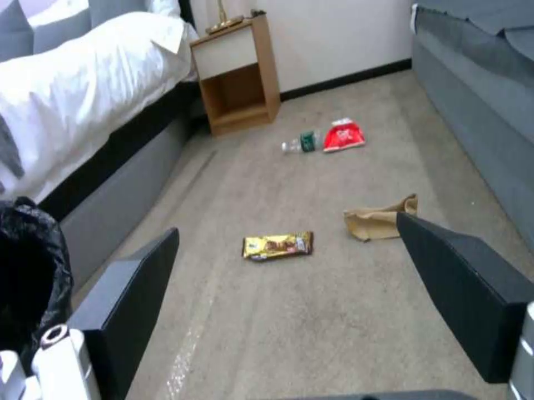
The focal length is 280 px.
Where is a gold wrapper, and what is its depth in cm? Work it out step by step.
Location: (258, 248)
Edge pixels: (242, 250), (312, 243)
Size in pixels = sqrt((312 - 242)^2 + (250 - 243)^2) = 70 px
Actual size ≈ 20.3 cm
Distance = focal length * actual size / size in pixels = 280 * 20.3 / 70 = 81.2 cm
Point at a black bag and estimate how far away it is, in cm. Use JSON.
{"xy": [36, 276], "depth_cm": 47.9}
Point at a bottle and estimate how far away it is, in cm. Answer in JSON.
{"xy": [310, 140], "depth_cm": 117.0}
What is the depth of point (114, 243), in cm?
104.8
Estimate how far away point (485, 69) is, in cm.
63.5
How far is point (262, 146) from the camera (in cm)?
139.8
